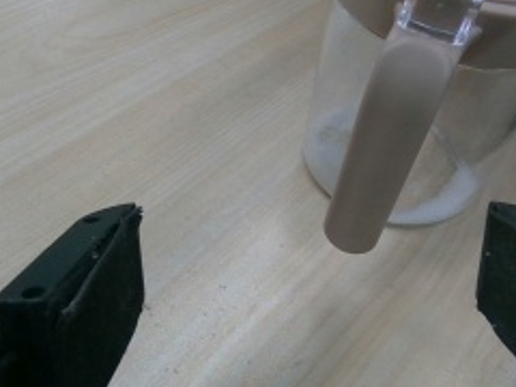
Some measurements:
Do you know how wide the beige handle @ (416, 63) is? (in inches) roughly 0.7 in
What distance is the beige handle @ (416, 63) from the camera at? (in inches) roughly 4.3 in
